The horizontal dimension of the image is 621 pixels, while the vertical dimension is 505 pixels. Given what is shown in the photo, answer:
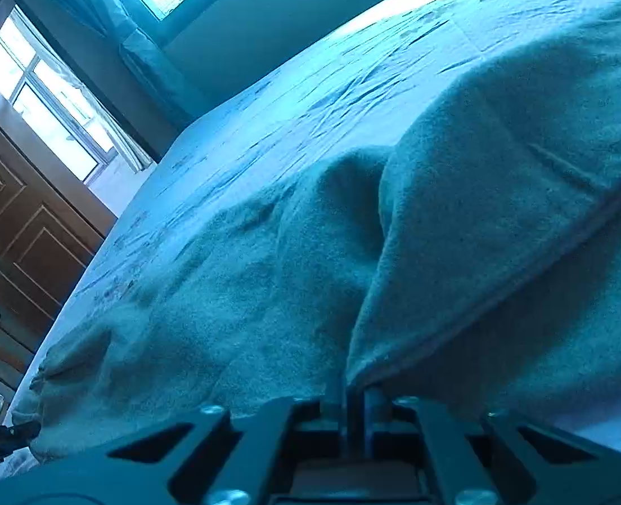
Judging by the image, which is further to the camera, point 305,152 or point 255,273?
point 305,152

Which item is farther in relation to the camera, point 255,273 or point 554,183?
point 255,273

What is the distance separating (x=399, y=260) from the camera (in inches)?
5.35

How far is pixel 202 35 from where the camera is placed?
1609 mm

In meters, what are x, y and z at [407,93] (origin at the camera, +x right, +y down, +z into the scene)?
(0.091, -0.157, 0.381)

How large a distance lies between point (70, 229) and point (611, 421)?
2657mm

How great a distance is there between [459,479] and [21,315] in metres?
2.389

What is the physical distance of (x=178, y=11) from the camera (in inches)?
62.34

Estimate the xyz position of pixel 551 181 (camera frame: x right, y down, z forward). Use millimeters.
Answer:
(92, -29, 141)

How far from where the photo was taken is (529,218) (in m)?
0.134

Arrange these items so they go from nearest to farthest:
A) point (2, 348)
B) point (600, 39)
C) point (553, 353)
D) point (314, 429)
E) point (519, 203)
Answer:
1. point (314, 429)
2. point (553, 353)
3. point (519, 203)
4. point (600, 39)
5. point (2, 348)

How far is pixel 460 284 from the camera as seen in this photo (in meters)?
0.130

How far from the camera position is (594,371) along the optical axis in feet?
0.339

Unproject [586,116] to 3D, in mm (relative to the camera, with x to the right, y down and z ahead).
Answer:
(131, -69, 164)

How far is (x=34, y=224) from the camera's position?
2.041 meters

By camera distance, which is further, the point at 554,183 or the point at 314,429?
the point at 554,183

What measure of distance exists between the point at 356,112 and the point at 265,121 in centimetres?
28.9

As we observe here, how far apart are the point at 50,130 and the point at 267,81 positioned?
3706 mm

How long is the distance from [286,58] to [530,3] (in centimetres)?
139.7

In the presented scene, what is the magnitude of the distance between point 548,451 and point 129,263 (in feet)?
2.232

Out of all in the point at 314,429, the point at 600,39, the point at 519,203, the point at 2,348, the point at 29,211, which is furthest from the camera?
the point at 29,211

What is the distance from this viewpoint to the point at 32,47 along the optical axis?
301.6 centimetres

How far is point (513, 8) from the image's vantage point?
38.1cm
